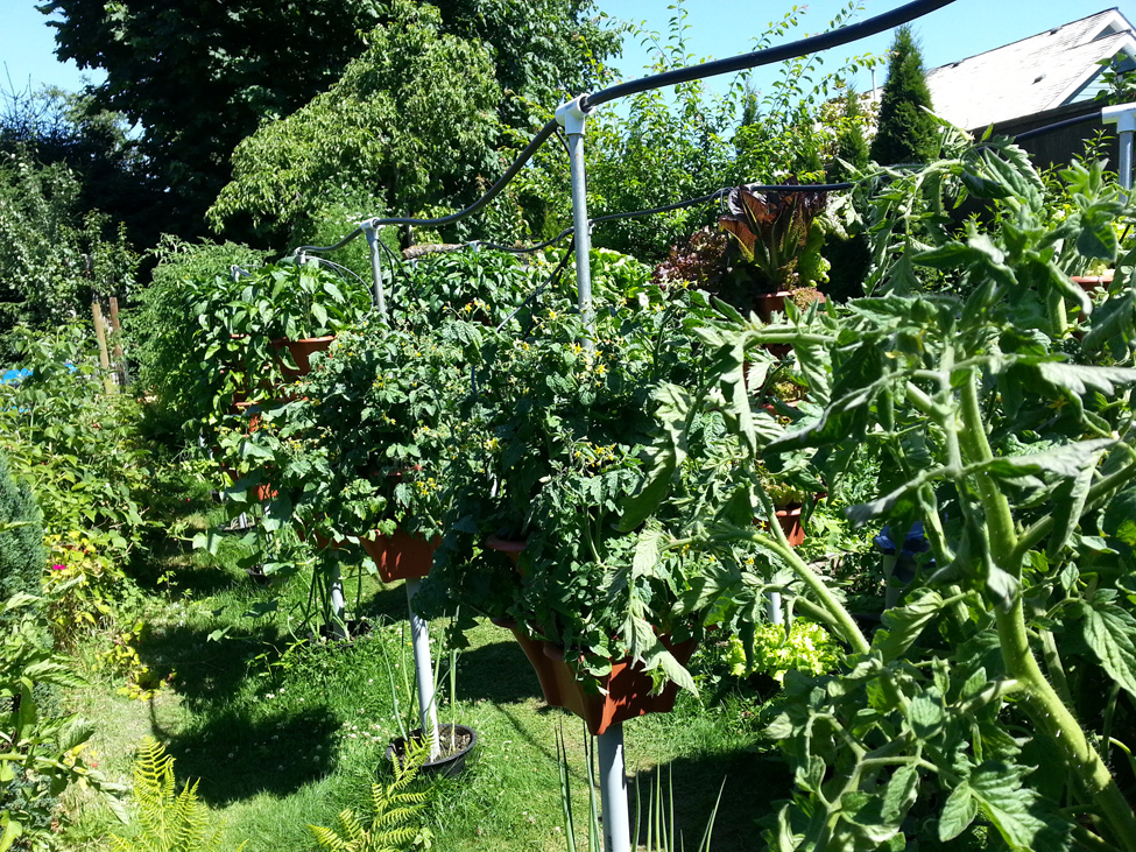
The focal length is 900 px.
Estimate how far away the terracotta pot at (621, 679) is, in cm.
175.9
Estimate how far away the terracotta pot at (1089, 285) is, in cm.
173.1
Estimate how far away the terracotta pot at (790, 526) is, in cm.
236.9
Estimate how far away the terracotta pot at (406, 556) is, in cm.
294.1
